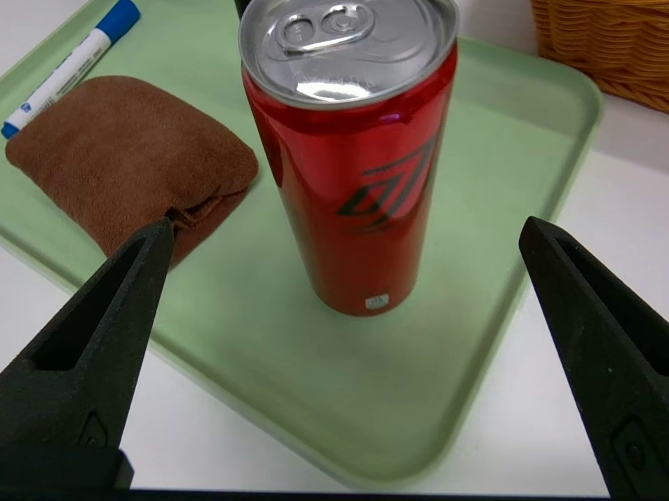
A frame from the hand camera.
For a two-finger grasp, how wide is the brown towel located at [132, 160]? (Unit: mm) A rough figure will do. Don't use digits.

One hundred thirteen millimetres.

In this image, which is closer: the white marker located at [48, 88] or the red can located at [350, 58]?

The red can.

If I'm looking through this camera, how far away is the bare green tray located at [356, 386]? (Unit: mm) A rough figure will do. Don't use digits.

Two hundred sixteen millimetres.

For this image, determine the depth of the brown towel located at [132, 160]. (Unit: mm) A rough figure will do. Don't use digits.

Two hundred thirty-two millimetres.

